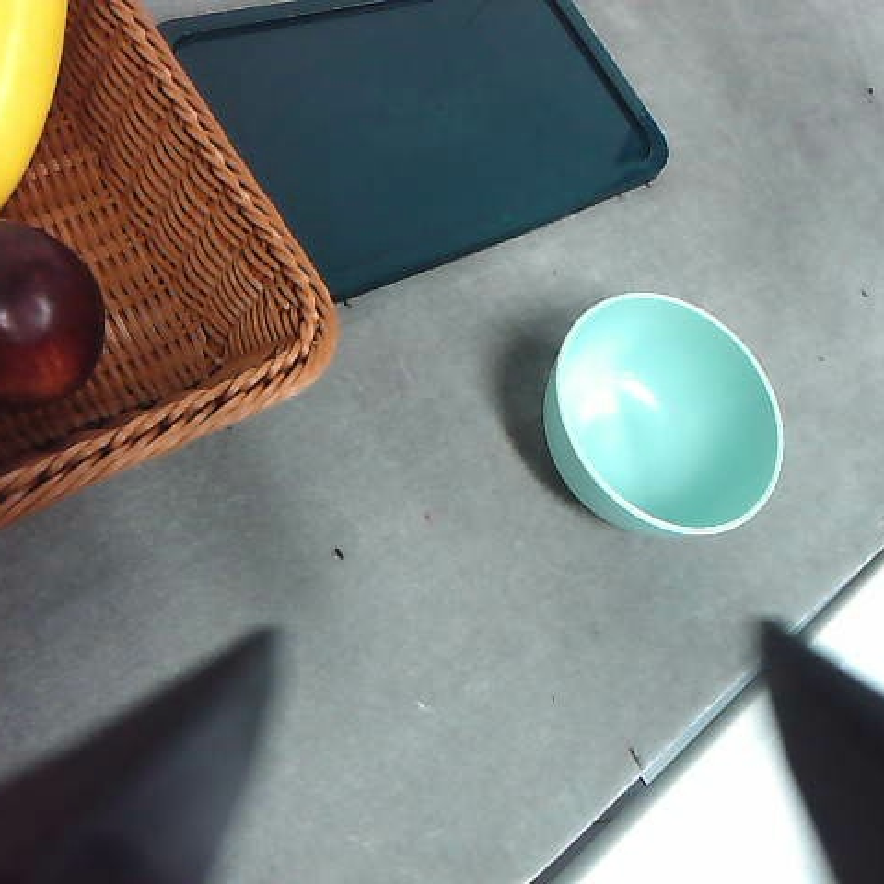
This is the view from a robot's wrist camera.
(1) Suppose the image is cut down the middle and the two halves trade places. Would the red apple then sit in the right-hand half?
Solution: yes
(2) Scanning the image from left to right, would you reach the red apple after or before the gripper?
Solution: before
